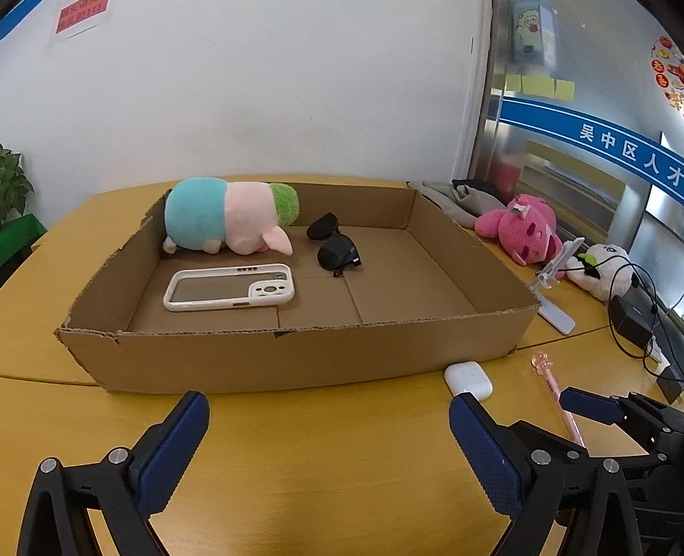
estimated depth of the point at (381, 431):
8in
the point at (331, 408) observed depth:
9in
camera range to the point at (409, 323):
8in
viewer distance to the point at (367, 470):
7in
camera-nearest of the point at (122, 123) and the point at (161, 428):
the point at (161, 428)
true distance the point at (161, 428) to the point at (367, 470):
7in
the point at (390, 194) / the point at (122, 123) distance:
35in
